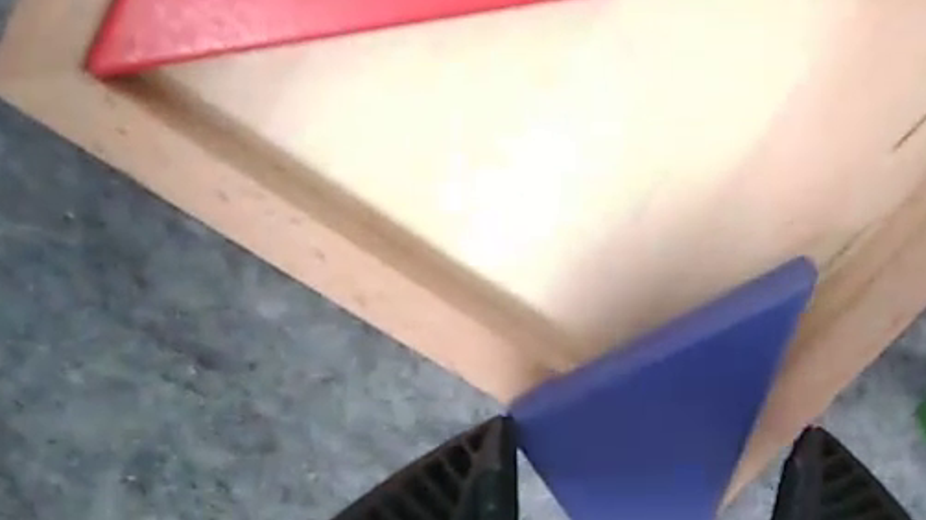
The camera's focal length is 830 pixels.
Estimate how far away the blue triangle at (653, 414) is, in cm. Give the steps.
Physical span: about 2.8 cm
Edges: (563, 376), (741, 451)
Span in pixels = sqrt((741 - 563)^2 + (451 - 376)^2) = 193 px
Distance = focal length * physical span / span in pixels = 830 * 2.8 / 193 = 12.0 cm
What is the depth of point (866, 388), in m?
0.137
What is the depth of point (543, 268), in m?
0.126
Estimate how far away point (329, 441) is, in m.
0.143
